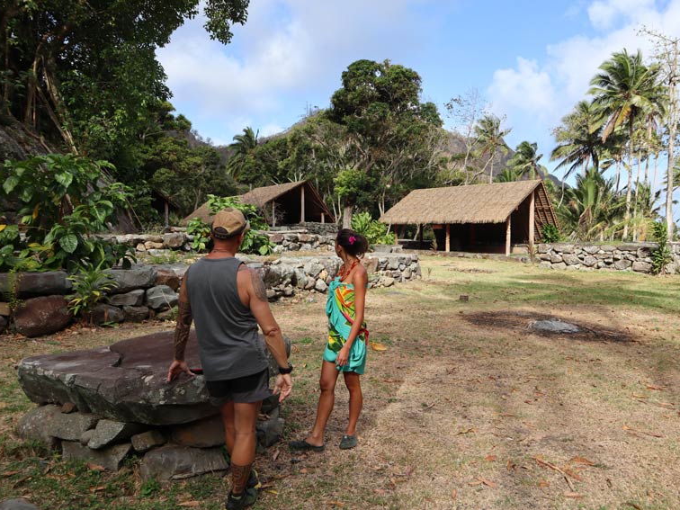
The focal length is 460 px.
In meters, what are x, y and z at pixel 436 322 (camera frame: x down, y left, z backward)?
(1.13, -1.63, -7.65)

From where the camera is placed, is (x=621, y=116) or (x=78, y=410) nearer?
(x=78, y=410)

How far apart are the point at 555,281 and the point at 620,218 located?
23424mm

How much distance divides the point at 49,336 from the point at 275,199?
75.0 feet

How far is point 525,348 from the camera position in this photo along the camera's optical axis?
6024 millimetres

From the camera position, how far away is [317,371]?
4.94m

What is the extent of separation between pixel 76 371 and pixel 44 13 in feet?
57.7

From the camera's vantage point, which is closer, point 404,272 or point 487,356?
point 487,356

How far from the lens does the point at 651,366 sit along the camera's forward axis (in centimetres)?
527

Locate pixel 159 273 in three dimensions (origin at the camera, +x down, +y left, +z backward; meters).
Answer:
(0.30, 2.86, -7.41)

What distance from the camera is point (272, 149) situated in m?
41.7

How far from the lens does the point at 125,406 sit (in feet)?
8.75

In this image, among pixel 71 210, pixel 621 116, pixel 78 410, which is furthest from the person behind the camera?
pixel 621 116

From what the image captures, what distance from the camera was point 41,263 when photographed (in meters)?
6.27

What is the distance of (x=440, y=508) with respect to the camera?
102 inches

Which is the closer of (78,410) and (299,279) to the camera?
(78,410)

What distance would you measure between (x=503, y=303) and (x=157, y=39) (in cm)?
1536

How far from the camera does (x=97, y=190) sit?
6.64 meters

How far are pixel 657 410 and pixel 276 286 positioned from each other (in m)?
6.92

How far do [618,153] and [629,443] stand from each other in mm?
40935

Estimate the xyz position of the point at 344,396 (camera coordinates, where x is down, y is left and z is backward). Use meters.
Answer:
(1.33, -0.04, -4.33)

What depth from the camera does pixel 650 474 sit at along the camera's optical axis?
2.89 metres

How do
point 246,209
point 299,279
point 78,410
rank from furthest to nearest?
1. point 246,209
2. point 299,279
3. point 78,410
